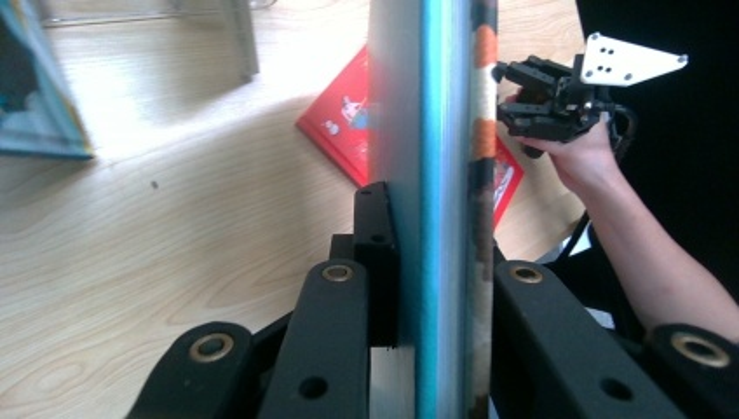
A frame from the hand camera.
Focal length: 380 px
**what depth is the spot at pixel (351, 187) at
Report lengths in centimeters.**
~35.8 cm

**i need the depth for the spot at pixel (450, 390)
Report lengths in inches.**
~2.4 in

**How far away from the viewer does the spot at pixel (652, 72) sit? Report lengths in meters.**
~0.333 m

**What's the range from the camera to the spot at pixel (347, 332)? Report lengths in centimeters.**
~5.8 cm

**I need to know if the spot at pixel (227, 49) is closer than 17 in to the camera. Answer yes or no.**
yes

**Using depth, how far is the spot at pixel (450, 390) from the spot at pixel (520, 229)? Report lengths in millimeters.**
~455 mm

